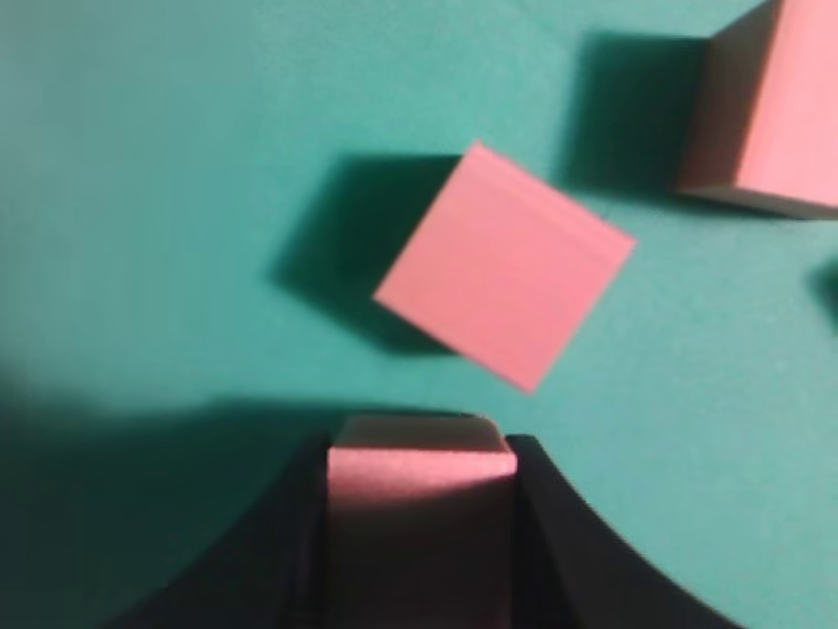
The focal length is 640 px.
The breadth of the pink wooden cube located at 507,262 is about 3.0 cm.
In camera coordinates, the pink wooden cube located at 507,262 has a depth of 10.2 cm.
